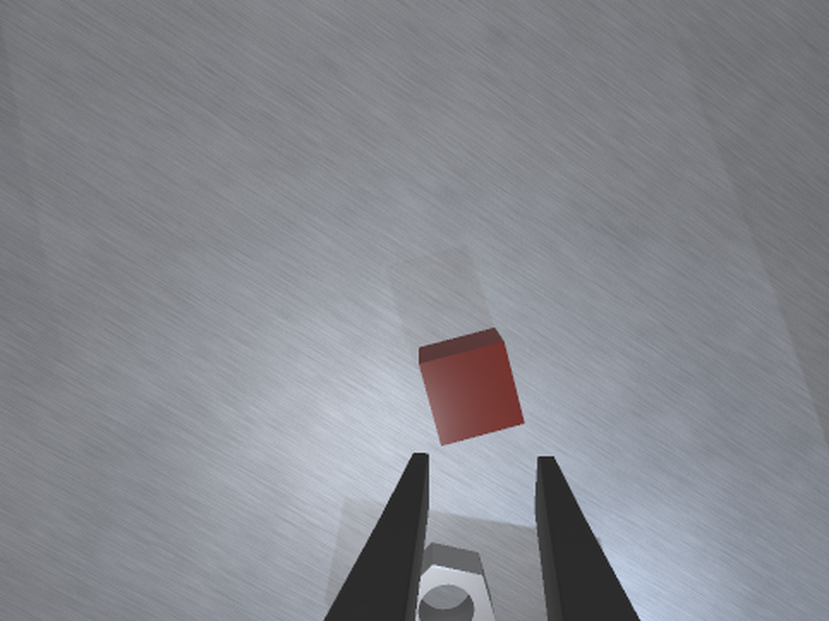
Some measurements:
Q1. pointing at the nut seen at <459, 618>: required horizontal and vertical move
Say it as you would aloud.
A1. Left: eight millimetres, then down: one hundred twenty-four millimetres.

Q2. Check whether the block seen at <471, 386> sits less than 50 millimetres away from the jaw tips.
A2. Nope.

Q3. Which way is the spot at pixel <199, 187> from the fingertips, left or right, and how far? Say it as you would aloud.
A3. Left: ninety-eight millimetres.

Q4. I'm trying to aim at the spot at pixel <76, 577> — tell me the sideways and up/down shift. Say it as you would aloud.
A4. Left: one hundred forty-nine millimetres, then down: one hundred six millimetres.

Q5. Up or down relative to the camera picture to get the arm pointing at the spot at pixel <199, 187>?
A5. Up.

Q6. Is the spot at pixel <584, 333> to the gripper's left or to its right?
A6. Right.

